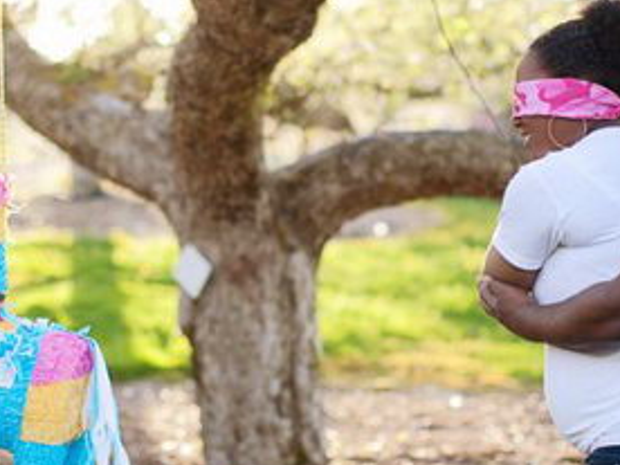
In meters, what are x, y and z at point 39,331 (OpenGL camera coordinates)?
(-0.66, -0.24, -2.89)

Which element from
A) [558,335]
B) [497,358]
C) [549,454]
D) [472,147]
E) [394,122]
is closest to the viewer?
[558,335]

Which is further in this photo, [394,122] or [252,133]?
[394,122]

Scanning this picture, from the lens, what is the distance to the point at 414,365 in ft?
31.2

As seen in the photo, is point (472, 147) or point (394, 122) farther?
point (394, 122)

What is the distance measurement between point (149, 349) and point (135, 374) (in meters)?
0.48

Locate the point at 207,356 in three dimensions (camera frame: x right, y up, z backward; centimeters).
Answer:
(-49, -59, -572)

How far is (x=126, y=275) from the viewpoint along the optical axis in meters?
11.7

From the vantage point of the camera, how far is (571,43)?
97.1 inches

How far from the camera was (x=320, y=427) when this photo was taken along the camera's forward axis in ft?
19.3

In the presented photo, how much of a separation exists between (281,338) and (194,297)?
46 centimetres

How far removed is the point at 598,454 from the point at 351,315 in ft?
28.0

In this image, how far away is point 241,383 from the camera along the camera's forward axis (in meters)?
5.68

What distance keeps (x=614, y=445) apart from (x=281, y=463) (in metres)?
3.69

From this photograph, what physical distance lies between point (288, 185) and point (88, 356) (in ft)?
9.45

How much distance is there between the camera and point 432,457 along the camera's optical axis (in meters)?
6.84

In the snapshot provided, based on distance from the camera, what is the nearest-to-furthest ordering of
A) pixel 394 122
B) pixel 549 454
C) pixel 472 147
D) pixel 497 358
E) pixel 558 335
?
pixel 558 335 < pixel 472 147 < pixel 549 454 < pixel 497 358 < pixel 394 122

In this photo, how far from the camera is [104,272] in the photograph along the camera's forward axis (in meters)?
11.7

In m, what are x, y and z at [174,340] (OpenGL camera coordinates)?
(-1.09, -0.86, -9.53)

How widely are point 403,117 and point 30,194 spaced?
25.6ft

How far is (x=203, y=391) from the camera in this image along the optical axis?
5776 millimetres

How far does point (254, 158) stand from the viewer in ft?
17.8

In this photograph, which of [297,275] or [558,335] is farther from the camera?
[297,275]
